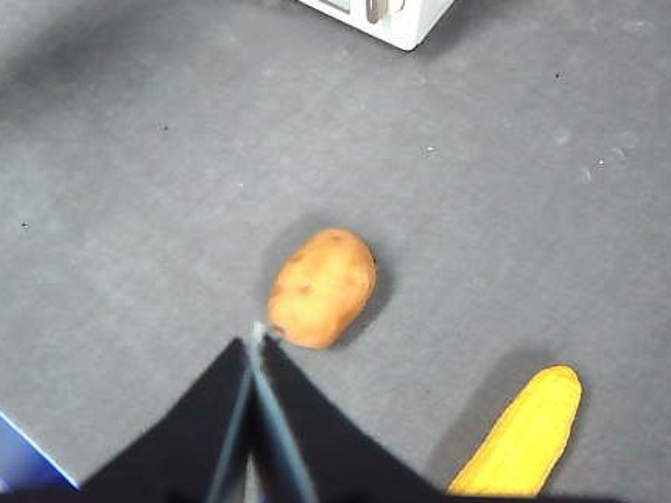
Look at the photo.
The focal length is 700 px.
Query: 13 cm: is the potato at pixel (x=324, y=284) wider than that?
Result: Nope
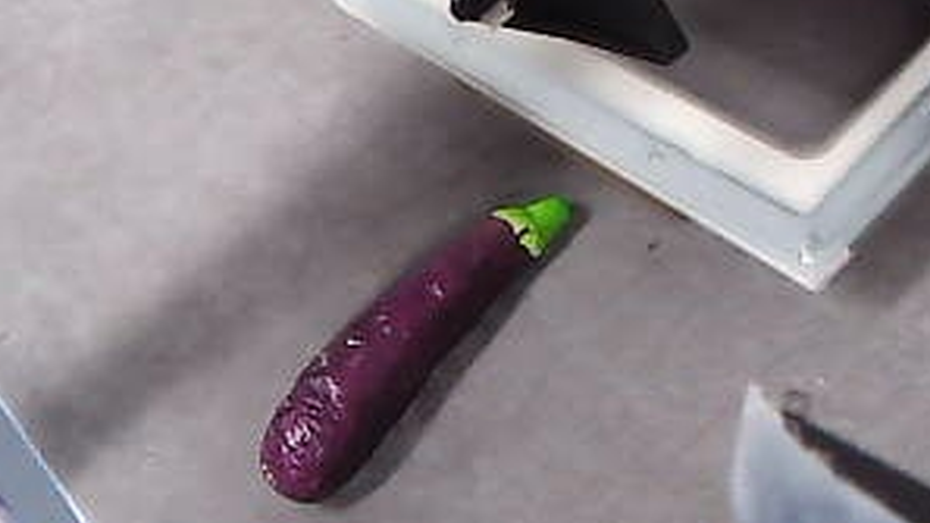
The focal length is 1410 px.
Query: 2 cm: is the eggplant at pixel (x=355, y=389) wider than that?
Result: Yep
